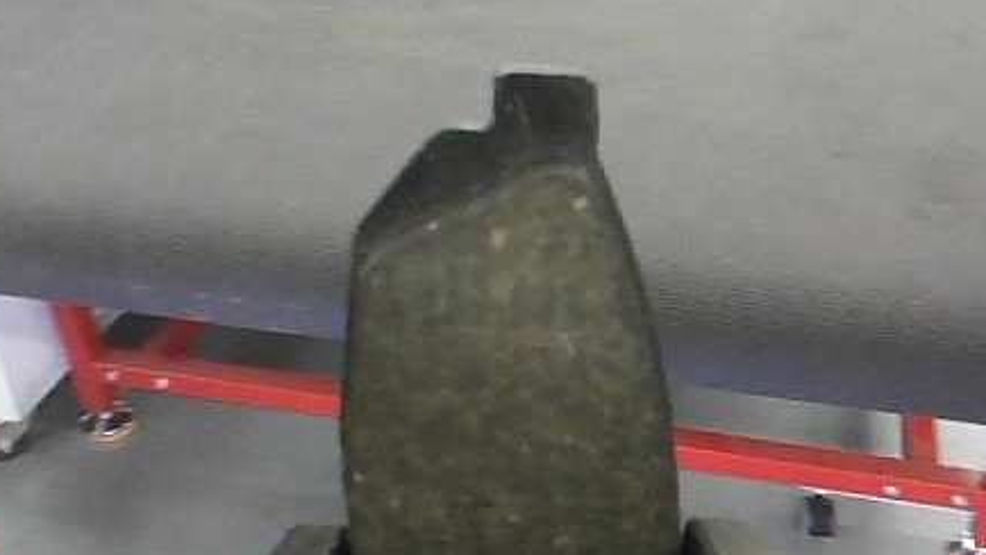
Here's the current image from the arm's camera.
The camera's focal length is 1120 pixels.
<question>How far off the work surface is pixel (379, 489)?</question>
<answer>0.259m</answer>
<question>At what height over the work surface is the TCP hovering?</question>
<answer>0.244m</answer>
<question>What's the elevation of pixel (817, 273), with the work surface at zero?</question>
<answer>0.000m</answer>
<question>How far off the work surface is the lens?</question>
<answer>0.339m</answer>
